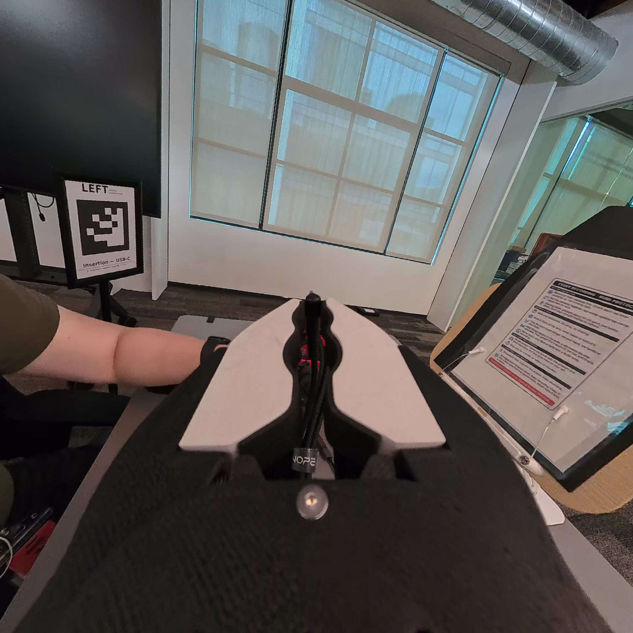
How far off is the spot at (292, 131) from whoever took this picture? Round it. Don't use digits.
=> Two hundred sixty-five centimetres
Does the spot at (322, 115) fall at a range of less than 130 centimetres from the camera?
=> No
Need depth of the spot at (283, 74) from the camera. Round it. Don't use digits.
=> Two hundred forty-six centimetres
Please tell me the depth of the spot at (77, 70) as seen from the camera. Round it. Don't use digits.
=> One hundred seven centimetres
